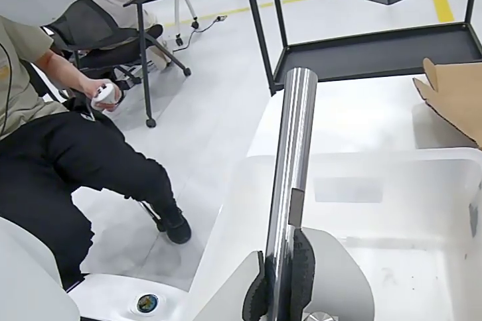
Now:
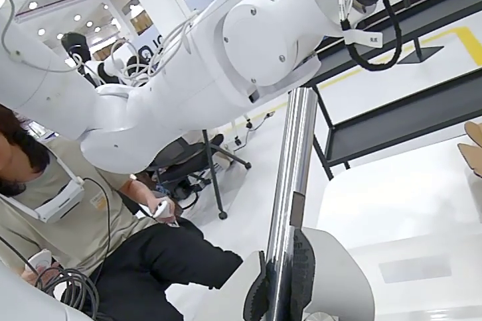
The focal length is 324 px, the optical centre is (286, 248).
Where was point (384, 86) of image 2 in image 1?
[347, 18]
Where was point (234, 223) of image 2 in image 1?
[163, 133]
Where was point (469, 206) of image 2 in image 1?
[408, 141]
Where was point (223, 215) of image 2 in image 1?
[151, 123]
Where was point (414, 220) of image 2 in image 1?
[353, 149]
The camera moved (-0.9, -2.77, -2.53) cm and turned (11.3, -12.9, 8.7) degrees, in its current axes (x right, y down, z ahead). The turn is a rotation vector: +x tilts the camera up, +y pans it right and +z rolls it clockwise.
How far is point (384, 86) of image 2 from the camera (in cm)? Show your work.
Match in image 1: (347, 18)
Lens distortion: too large to triangulate
Depth ≈ 246.9 cm
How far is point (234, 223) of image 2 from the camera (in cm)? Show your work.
Match in image 1: (163, 133)
Lens distortion: small
Without the rotation = (163, 133) rotated by (-11.3, 12.9, -8.7) degrees = (235, 218)
Parallax in y = 218 − 223 = -5 px, too small to triangulate
Depth ≈ 216.3 cm
